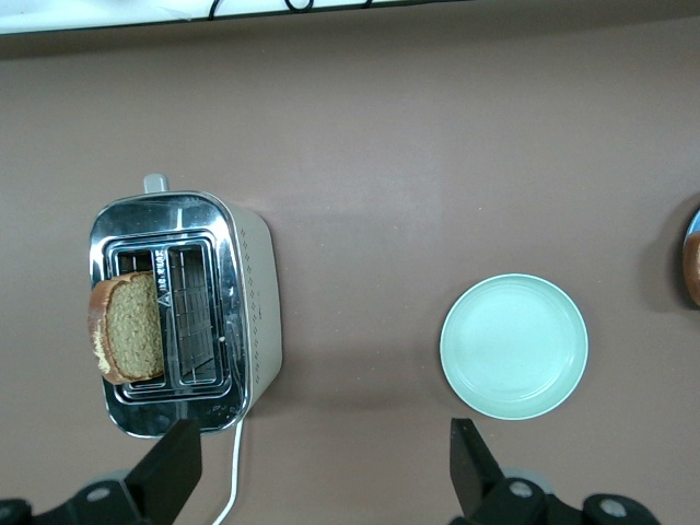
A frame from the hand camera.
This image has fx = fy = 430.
If the left side of the image is trimmed away right up to the gripper, is the toaster removed? Answer: Yes.
If this photo were rotated 360 degrees, which side would the toaster be on, left or right? Answer: Left.
